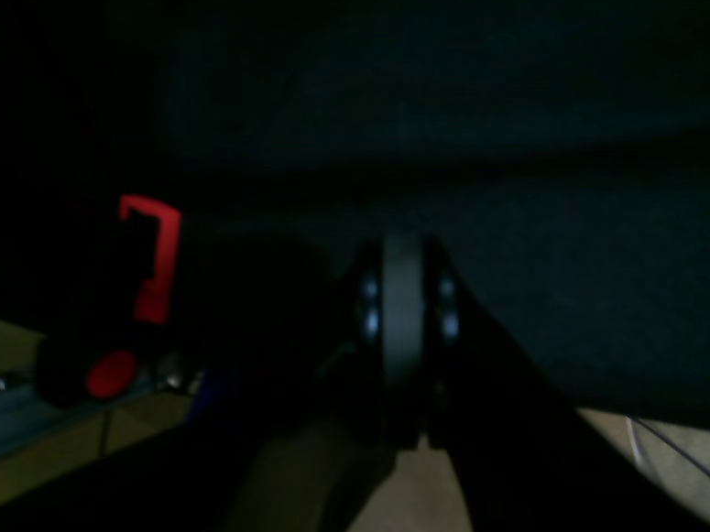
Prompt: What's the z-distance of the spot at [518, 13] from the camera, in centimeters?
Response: 14.0 cm.

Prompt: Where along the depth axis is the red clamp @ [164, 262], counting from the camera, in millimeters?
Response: 230 mm.

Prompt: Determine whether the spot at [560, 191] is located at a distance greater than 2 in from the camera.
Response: Yep.

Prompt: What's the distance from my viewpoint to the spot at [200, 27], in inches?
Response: 8.1 in.

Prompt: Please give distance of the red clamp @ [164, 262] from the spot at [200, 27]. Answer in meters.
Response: 0.098 m.

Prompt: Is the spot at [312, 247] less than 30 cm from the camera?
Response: Yep.

